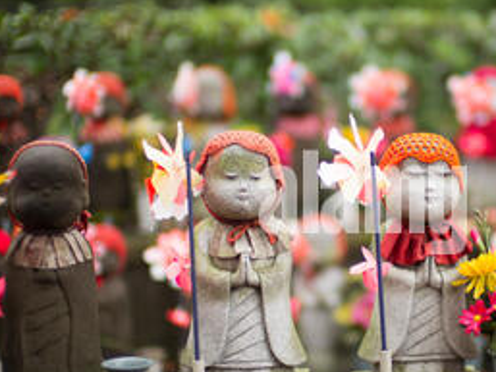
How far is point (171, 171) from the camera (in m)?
3.268
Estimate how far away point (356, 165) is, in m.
3.340
